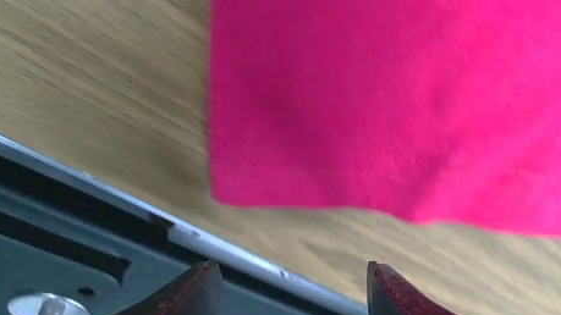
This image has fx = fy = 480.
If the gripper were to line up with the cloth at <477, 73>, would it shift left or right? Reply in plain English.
Should be right.
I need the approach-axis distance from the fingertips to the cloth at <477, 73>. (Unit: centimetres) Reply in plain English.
Approximately 2.0 cm.
